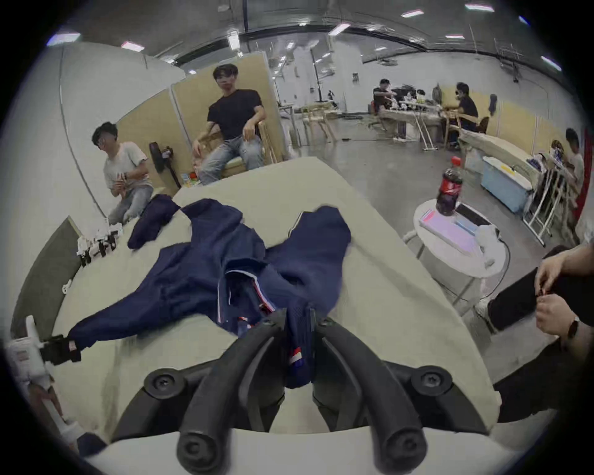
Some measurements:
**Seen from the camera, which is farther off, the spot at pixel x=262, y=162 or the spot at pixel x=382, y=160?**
spot at pixel x=382, y=160

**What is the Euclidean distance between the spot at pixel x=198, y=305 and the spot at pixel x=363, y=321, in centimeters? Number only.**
29.0

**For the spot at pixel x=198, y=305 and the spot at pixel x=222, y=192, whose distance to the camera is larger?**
spot at pixel x=222, y=192

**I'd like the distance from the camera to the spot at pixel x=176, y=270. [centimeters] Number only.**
32.9

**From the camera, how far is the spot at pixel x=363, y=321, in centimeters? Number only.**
23.8

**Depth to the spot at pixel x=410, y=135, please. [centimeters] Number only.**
243.8

